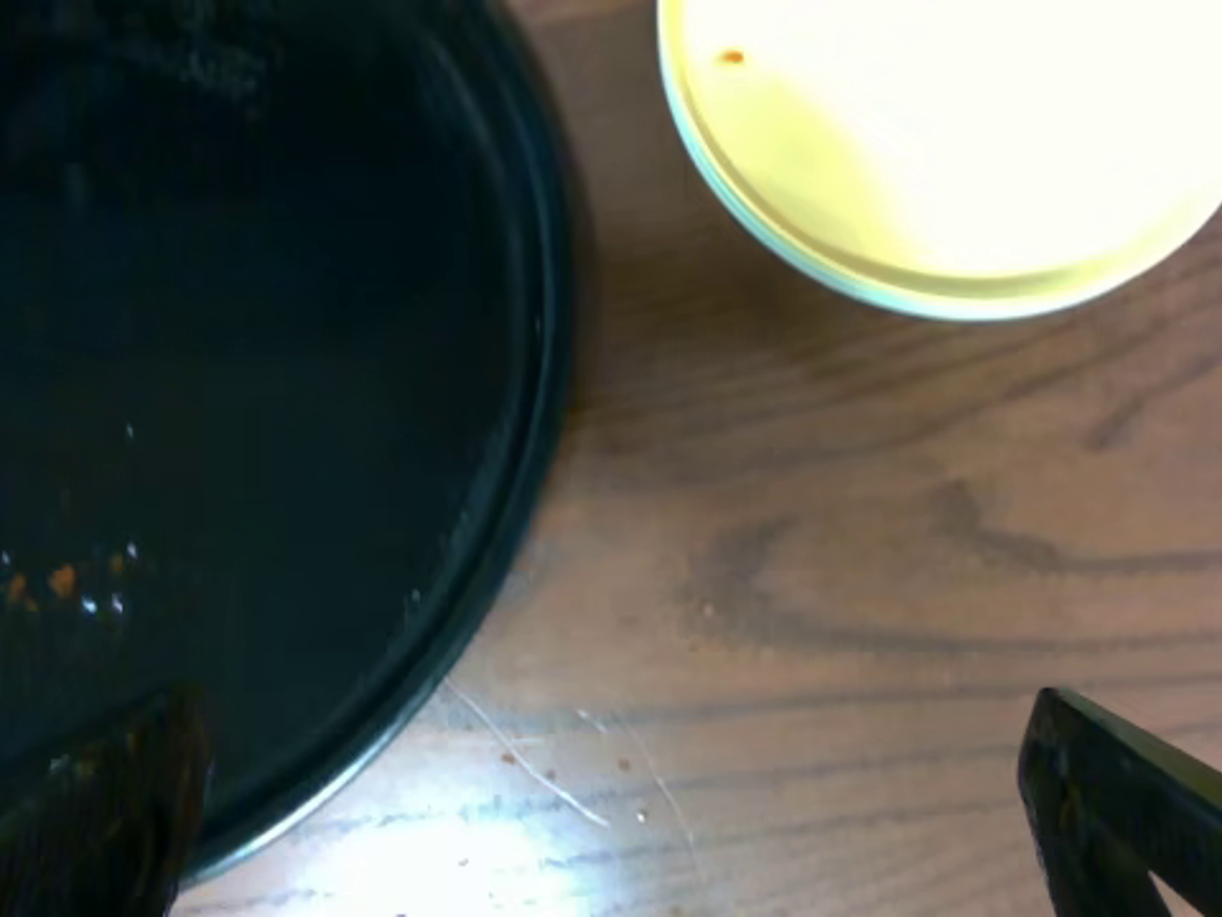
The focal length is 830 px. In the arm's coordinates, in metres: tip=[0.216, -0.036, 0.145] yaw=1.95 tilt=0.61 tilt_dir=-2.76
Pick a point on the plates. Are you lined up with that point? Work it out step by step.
Plates: pixel (968, 128)
Where the gripper would land if it went straight down: (605, 664)
Gap right in the picture ~ 0.117 m
Gap up in the picture ~ 0.173 m
Picture right, in the arm's axes = (cos(yaw), sin(yaw)) = (cos(1.95), sin(1.95)) = (-0.370, 0.929)
Picture up, in the arm's axes = (-sin(yaw), cos(yaw)) = (-0.929, -0.370)
Move = gap right * picture right + gap up * picture up = 0.117 * (-0.370, 0.929) + 0.173 * (-0.929, -0.370) = (-0.204, 0.045) m
New position = tip + move = (0.216, -0.036) + (-0.204, 0.045) = (0.012, 0.009) m
Distance to move = sqrt((-0.204)**2 + 0.045**2) = 0.209 m
Lined up (within 0.02 m)? 0.209 >= 0.02, so no
